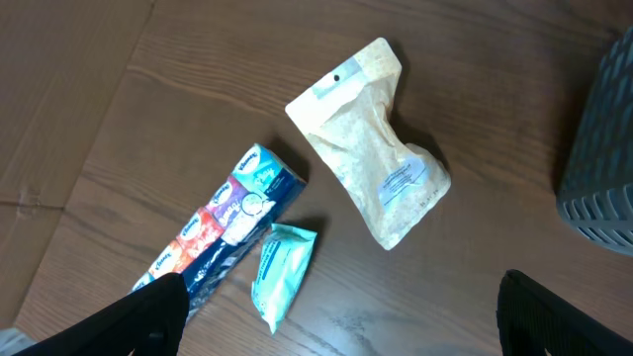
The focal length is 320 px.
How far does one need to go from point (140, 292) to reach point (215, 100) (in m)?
0.46

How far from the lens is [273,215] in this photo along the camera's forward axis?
0.41 metres

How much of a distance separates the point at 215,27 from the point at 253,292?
41.6 cm

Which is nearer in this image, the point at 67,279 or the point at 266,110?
the point at 266,110

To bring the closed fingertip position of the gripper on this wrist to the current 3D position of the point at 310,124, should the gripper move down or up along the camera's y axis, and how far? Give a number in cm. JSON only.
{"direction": "up", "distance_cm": 10.6}

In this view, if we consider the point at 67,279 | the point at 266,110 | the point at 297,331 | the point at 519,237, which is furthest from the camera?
the point at 67,279

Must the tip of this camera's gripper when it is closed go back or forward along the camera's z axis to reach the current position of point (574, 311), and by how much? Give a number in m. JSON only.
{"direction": "back", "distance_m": 0.026}

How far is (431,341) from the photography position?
36.6cm

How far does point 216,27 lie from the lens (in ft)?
1.71

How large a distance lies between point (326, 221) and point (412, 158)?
14.0 cm

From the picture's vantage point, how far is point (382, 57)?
0.38m

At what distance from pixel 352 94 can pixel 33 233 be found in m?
0.53

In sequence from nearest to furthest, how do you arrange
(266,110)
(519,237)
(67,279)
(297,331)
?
(519,237) < (297,331) < (266,110) < (67,279)

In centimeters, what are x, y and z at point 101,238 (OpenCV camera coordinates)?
(-34.1, 9.5, 49.9)

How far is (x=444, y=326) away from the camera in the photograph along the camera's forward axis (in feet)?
1.20

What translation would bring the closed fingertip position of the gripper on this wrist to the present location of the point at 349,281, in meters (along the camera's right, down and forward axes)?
(0.039, 0.094, 0.305)

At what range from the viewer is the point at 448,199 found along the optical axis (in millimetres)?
389

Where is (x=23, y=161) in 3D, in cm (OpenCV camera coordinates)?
(-42.3, -2.4, 45.5)

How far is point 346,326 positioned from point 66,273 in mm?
450

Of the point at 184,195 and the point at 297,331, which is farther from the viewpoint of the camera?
the point at 184,195

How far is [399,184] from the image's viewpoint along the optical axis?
35.7 cm

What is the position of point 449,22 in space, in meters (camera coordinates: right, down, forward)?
(0.176, -0.210, 0.429)

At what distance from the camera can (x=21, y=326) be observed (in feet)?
1.66

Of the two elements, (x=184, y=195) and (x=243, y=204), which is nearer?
(x=243, y=204)

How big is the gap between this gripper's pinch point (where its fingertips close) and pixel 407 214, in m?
0.29

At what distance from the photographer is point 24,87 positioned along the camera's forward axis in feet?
1.41

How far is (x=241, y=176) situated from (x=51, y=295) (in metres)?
0.39
